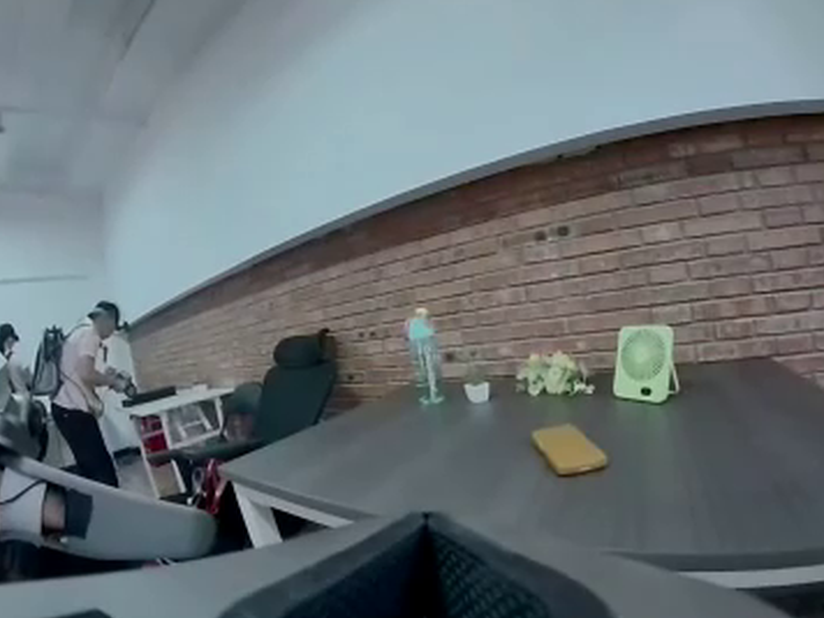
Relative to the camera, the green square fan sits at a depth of 69.3 centimetres.
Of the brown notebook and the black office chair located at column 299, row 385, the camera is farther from the black office chair.
